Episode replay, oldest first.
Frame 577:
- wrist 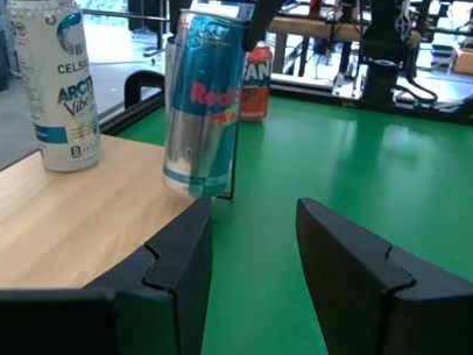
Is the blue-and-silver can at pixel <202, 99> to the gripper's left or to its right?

The blue-and-silver can at pixel <202, 99>? left.

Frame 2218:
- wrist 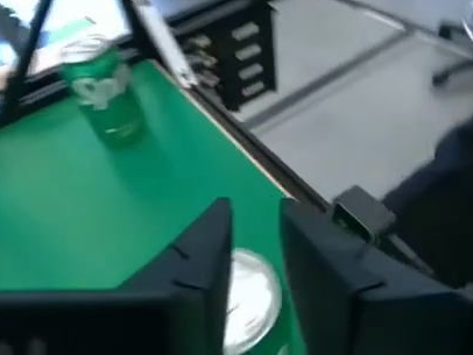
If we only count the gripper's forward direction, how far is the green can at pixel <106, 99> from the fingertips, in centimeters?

32.3 centimetres in the pointing direction.

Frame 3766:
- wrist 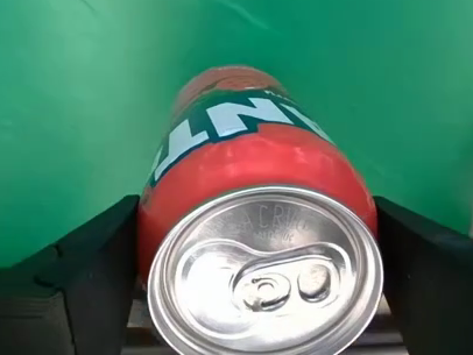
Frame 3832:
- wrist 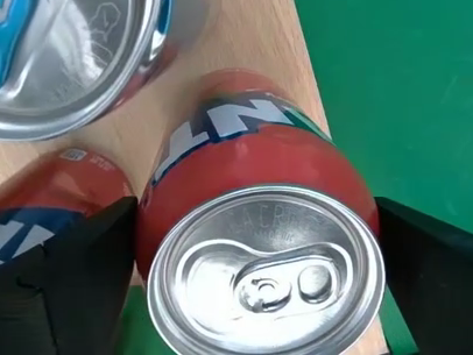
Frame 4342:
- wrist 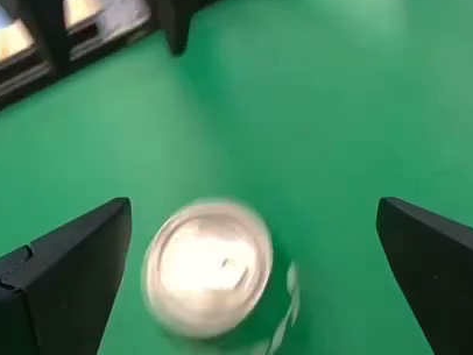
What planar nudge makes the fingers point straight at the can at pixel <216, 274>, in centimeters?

Adjust 1.2 centimetres to the left and 3.7 centimetres down.

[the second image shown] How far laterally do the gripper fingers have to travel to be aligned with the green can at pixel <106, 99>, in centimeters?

Something like 14.0 centimetres to the left.

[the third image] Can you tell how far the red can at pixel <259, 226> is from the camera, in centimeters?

Around 8.4 centimetres.

